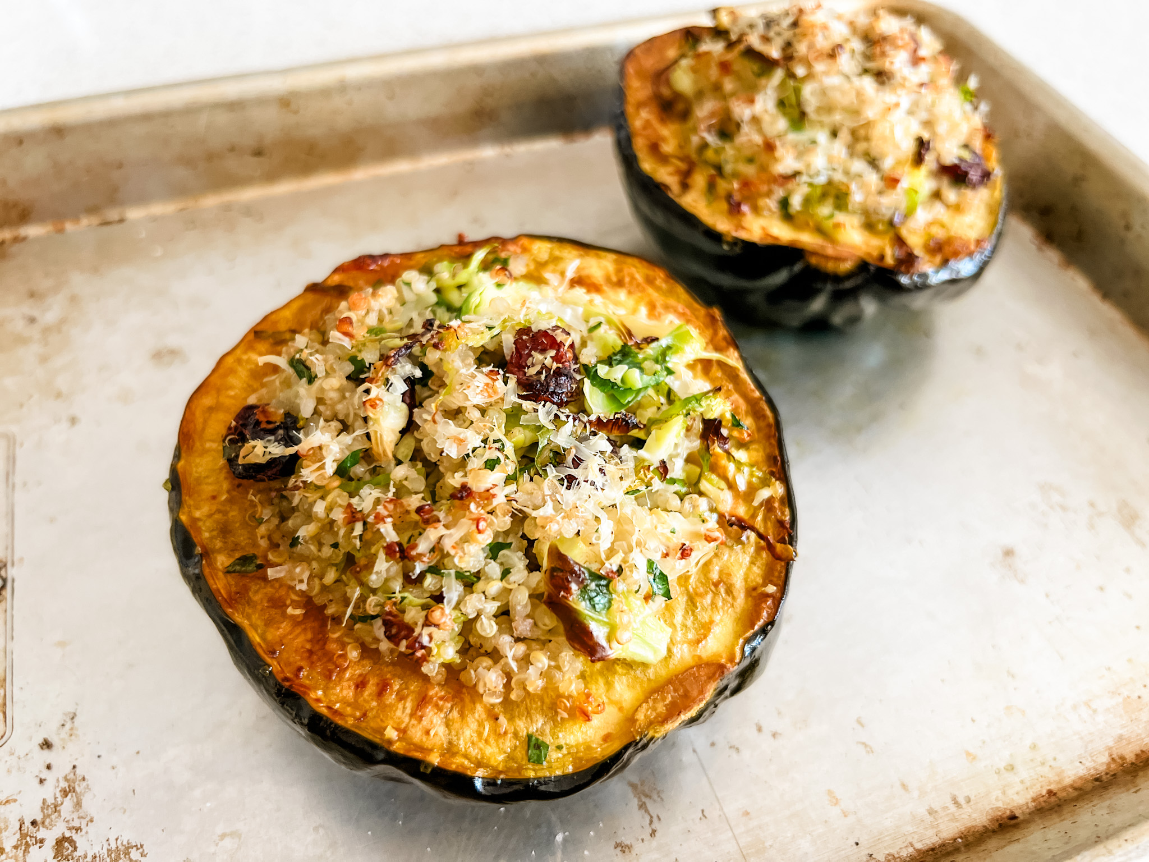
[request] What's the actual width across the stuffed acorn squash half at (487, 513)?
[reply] 120 millimeters
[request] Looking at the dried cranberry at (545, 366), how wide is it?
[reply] 13 millimeters
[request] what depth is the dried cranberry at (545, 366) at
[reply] 232 millimeters
